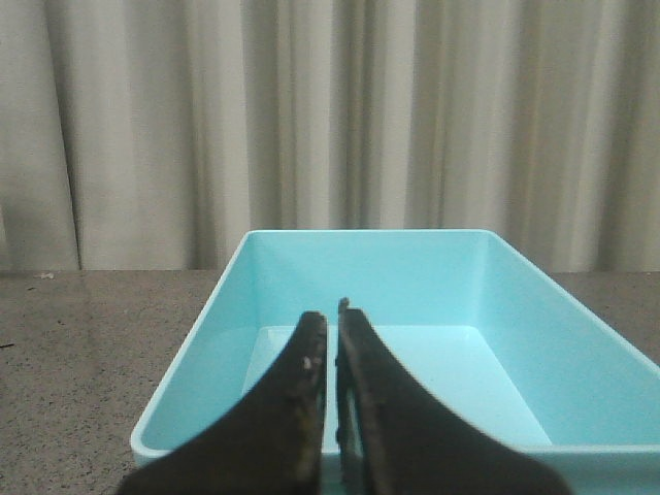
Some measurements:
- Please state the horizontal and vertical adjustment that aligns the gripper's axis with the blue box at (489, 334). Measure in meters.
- right by 0.150m; down by 0.185m
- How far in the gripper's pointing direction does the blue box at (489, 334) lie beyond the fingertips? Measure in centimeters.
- 30.5cm
